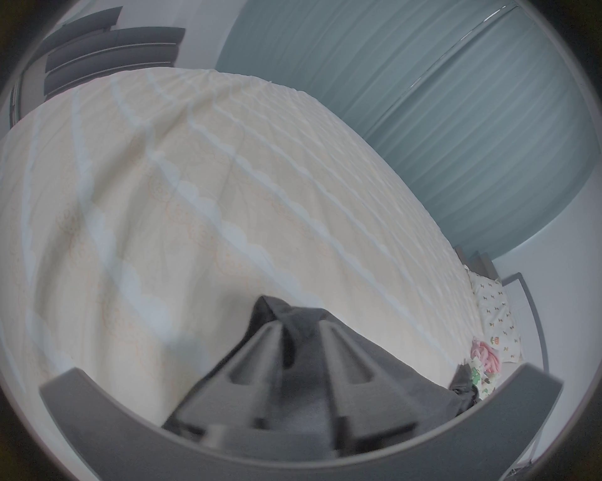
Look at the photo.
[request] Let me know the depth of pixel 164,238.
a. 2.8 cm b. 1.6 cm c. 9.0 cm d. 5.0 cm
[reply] c
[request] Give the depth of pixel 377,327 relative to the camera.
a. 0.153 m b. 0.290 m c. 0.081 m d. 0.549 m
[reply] a
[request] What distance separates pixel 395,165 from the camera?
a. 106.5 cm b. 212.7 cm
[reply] a
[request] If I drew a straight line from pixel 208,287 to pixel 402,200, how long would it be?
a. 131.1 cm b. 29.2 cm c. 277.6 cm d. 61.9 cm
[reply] d
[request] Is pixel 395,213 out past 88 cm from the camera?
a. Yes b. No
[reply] b
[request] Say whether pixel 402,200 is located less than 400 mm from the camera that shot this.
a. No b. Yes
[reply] a
